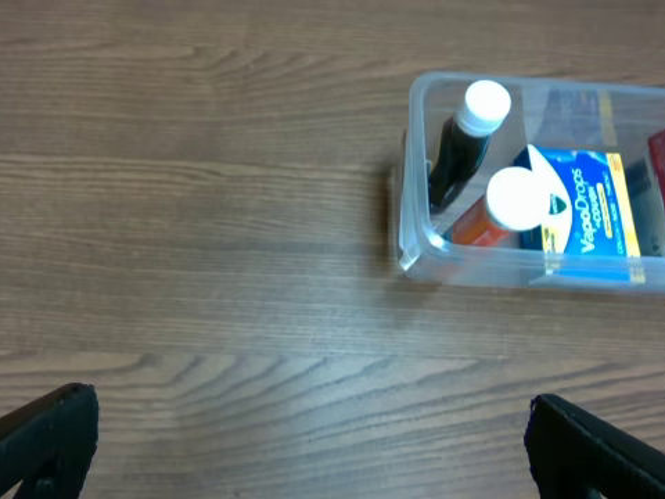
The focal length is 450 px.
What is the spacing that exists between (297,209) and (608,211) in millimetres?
250

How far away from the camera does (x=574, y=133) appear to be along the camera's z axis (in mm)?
369

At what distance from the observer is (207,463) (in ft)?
1.003

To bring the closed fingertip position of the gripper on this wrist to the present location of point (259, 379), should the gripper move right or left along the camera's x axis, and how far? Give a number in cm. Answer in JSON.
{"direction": "left", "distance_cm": 4.8}

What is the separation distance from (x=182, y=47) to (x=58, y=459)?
16.43 inches

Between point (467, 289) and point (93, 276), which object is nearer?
point (93, 276)

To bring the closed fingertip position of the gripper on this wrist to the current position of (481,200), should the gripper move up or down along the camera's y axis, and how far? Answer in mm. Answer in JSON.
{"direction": "up", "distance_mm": 61}

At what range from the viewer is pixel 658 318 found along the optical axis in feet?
1.254

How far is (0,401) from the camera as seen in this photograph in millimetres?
302

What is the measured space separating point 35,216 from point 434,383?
0.339 m

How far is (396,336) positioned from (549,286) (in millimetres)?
126

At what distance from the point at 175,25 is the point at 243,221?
215mm

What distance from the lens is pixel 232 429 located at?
31.5cm

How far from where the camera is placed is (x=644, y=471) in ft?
0.215

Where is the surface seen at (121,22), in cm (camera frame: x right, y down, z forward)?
(-20.2, -21.7, 41.8)

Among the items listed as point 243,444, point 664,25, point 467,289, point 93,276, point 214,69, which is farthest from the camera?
point 664,25

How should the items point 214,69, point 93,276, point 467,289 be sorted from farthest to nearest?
point 214,69 → point 467,289 → point 93,276

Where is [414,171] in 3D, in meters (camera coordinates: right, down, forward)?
(0.051, -0.049, 0.286)

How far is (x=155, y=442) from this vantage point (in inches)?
12.03

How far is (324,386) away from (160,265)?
0.516 ft

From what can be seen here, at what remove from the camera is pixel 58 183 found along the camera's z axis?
35.8 cm

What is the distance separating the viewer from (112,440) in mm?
303

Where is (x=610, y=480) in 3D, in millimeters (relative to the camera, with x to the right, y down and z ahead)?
(44, 36, 72)

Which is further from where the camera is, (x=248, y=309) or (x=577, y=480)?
(x=248, y=309)

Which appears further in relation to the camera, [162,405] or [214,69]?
[214,69]

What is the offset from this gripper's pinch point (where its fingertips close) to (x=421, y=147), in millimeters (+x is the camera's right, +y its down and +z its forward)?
(62, -99, 195)

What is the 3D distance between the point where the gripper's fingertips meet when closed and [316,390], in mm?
245
